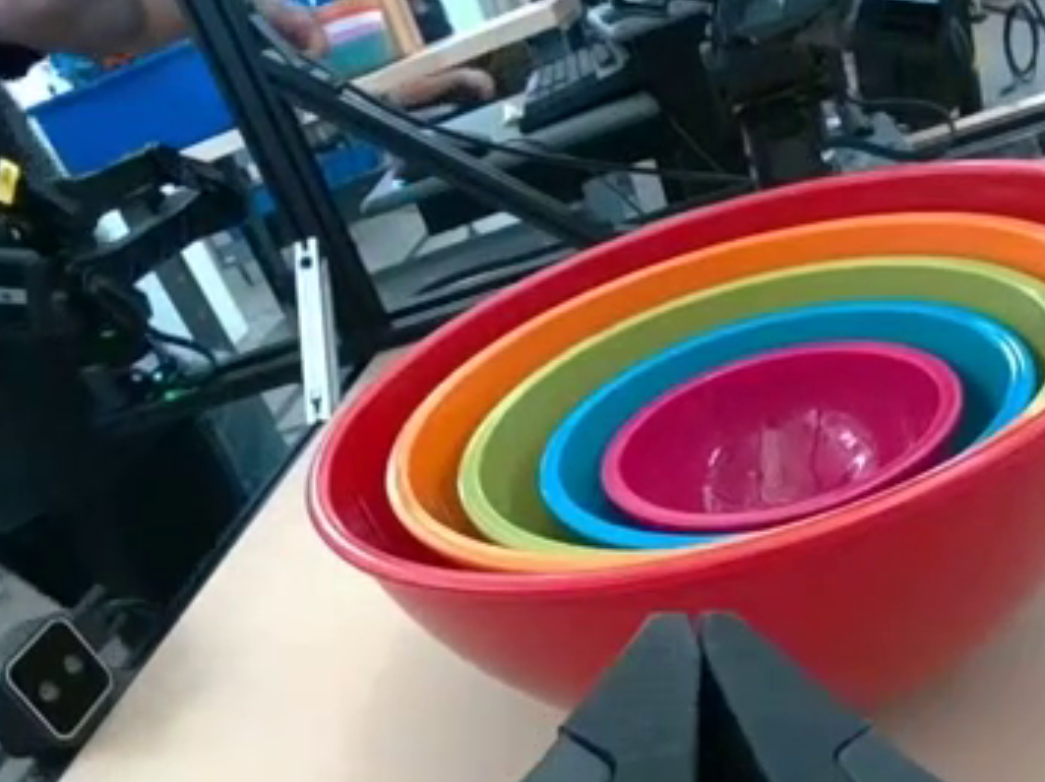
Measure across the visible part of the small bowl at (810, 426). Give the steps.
Real size ~ 10.5 cm
Edges: (604, 480), (962, 391)
Apparent size = sqrt((962 - 604)**2 + (480 - 391)**2) = 369 px
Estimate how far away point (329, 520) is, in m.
0.249
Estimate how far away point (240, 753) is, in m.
0.393
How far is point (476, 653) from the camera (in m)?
0.223
